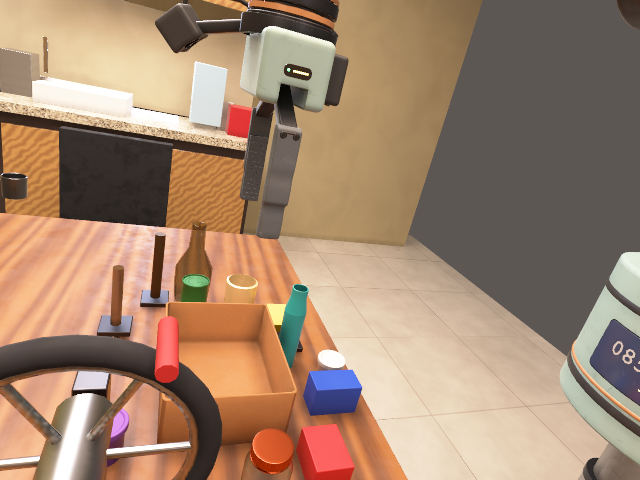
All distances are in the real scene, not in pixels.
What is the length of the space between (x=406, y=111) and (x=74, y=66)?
2.48 metres

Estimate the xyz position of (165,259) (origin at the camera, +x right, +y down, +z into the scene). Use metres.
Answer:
(-0.440, 0.055, 1.150)

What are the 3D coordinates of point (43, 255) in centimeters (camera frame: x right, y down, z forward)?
(-70.2, 3.9, 102.7)

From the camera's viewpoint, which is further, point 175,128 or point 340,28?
point 340,28

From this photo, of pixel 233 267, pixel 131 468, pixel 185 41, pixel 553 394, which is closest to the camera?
pixel 185 41

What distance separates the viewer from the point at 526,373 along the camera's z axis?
241.4cm

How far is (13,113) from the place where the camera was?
6.594 feet

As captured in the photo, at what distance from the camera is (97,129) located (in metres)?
2.15

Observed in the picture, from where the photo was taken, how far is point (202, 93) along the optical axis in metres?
2.40

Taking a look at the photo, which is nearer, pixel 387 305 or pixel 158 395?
pixel 158 395

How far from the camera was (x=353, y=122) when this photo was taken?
340.5cm

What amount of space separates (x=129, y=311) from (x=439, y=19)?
338.0 centimetres

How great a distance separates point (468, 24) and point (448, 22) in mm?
195

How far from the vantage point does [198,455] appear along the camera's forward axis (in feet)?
1.16

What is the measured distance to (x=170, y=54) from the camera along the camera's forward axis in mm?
2598

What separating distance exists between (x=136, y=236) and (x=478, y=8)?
11.146ft

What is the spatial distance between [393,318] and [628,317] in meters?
2.08

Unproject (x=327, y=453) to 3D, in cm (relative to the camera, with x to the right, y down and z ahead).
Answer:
(1.1, 31.6, 59.9)

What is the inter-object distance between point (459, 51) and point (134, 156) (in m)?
2.88

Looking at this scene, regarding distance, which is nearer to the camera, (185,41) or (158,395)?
(185,41)

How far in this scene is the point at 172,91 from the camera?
2.69m

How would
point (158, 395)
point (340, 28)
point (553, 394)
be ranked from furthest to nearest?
1. point (340, 28)
2. point (553, 394)
3. point (158, 395)

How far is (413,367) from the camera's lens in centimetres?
221.8
